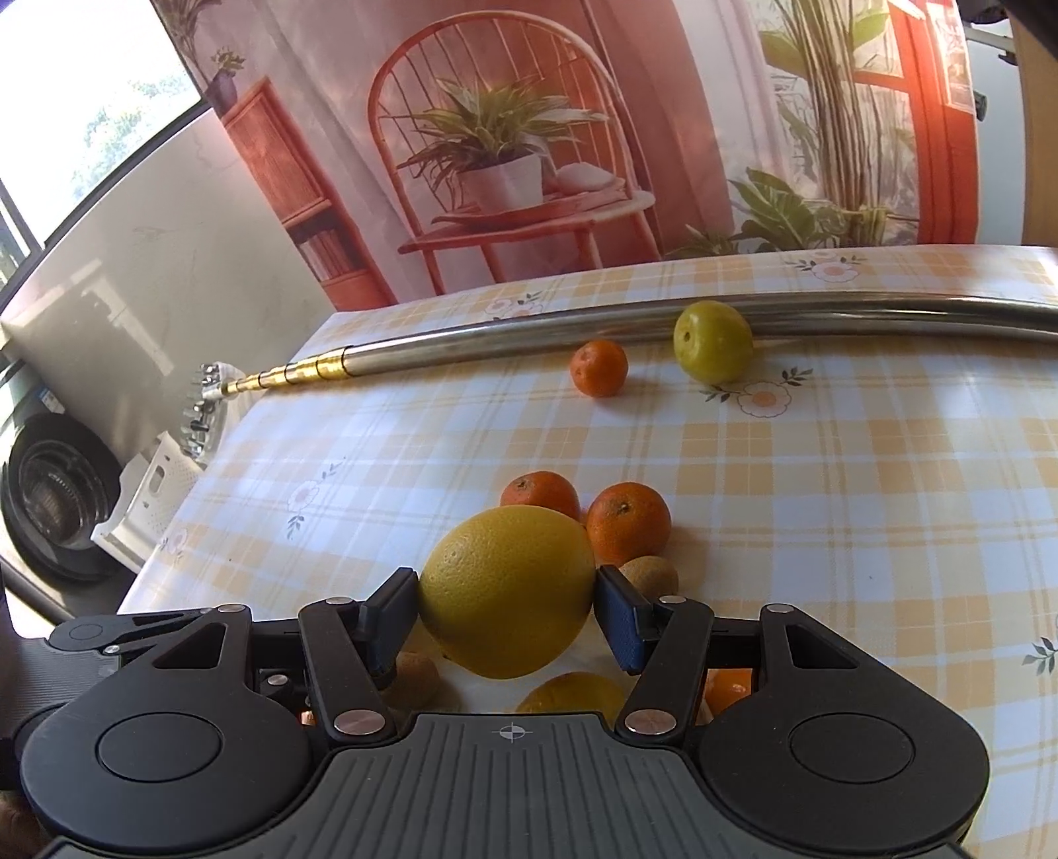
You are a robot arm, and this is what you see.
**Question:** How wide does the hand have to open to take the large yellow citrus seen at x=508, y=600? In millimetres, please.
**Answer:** 49mm

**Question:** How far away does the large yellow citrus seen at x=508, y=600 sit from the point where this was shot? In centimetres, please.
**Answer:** 11.8cm

